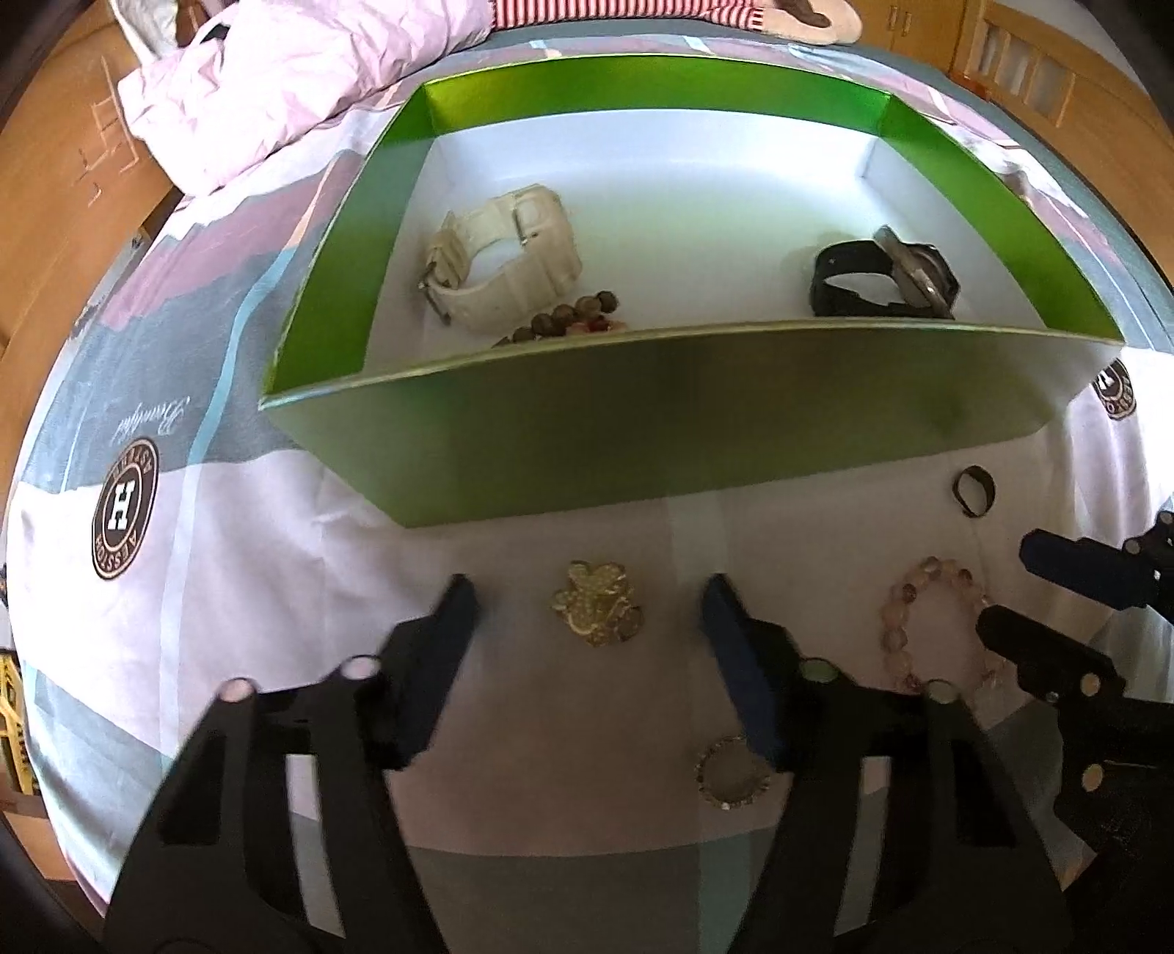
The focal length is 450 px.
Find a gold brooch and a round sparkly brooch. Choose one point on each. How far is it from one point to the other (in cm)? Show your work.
Gold brooch: pixel (599, 605), depth ≈ 11.7 cm
Round sparkly brooch: pixel (734, 773), depth ≈ 9.8 cm
Difference in the image plane ≈ 5.9 cm
Depth difference = 11.7 − 9.8 = 1.9 cm
Straight-line distance = √(difference in the image plane² + depth difference²) = √(5.9² + 1.9²) = 6.2 cm
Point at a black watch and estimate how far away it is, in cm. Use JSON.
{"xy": [885, 275], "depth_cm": 17.0}
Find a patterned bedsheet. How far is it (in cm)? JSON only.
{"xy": [219, 557], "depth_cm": 13.0}
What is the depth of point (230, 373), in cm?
17.1
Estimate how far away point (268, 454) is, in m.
0.148
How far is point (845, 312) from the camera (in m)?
0.146
